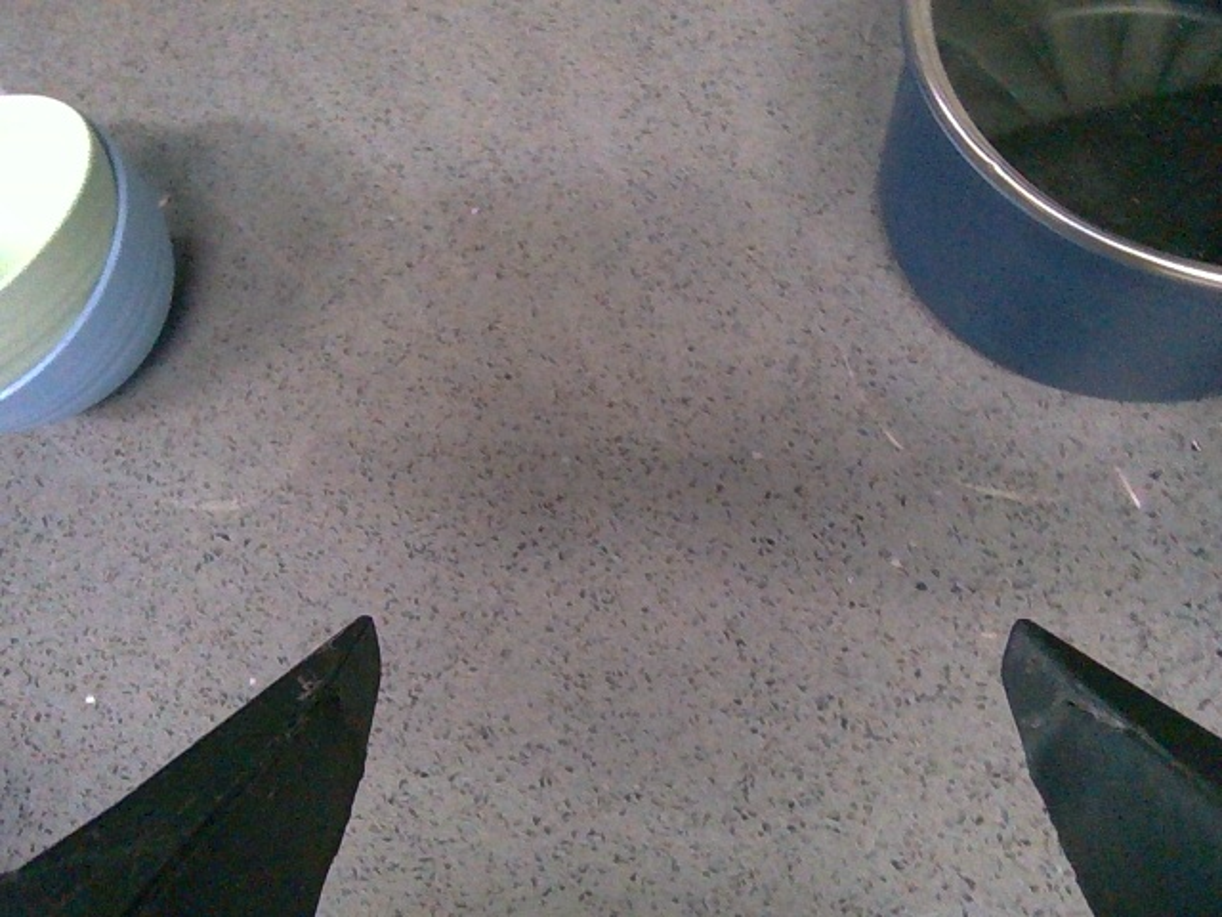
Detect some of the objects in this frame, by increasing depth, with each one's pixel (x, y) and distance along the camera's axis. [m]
dark blue pot: [1035, 289], 0.203 m
light blue bowl: [125, 314], 0.272 m

